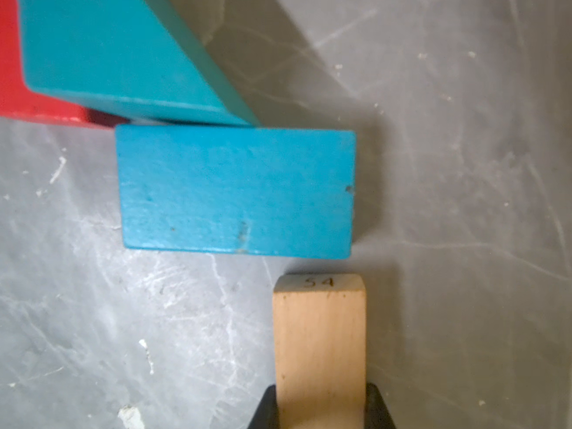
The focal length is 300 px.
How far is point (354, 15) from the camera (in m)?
0.079
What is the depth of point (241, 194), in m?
0.073
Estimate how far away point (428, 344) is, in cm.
9.2
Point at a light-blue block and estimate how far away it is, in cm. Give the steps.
Location: (241, 191)
Opposite edges: (119, 187), (353, 195)
Size in pixels = √((353 − 119)² + (195 − 187)²) = 234 px
True size ≈ 5.8 cm
Distance from the camera = focal length × true size ÷ size in pixels = 300 × 5.8 ÷ 234 = 7.4 cm
